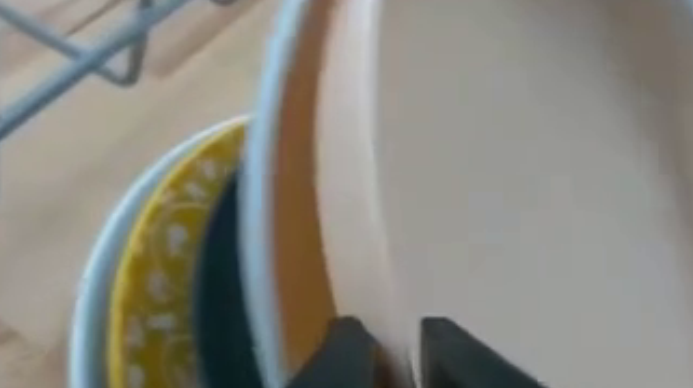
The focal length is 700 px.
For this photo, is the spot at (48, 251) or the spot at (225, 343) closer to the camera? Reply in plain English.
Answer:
It's the spot at (225, 343).
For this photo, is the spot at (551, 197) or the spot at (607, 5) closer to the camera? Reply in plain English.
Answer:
It's the spot at (551, 197).
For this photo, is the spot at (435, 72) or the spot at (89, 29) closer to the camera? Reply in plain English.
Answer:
It's the spot at (435, 72).
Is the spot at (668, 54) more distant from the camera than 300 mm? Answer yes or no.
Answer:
no
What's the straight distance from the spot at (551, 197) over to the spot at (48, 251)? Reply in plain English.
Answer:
About 159 mm, straight-line.
